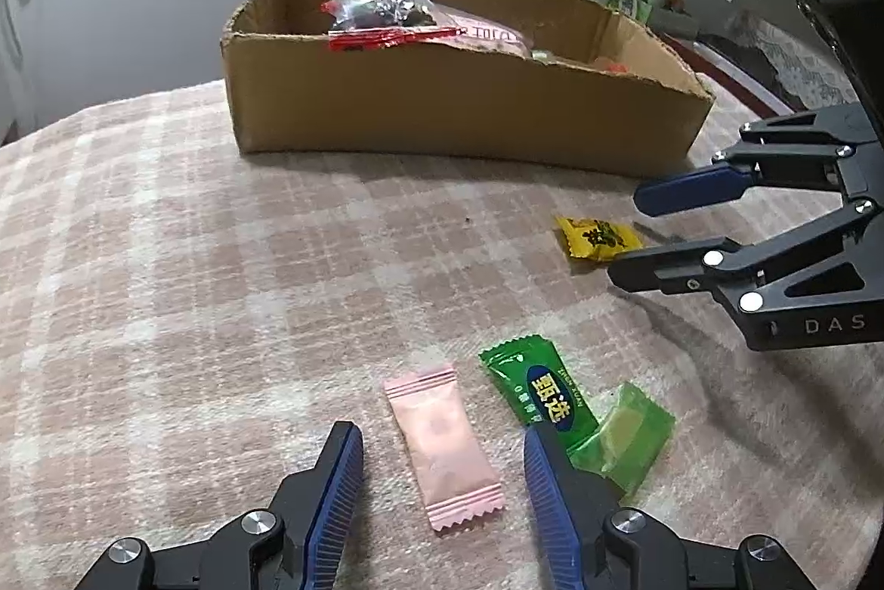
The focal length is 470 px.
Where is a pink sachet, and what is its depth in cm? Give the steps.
Location: (446, 448)
Endpoints: (410, 458), (476, 435)
Apparent size = √((476 − 410)² + (458 − 435)²) = 70 px
Physical size ≈ 2.0 cm
Distance from the camera = focal length × physical size ÷ apparent size = 470 × 2.0 ÷ 70 = 13.4 cm
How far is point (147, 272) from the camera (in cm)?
15.5
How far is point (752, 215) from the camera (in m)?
0.257
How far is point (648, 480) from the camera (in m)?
0.135
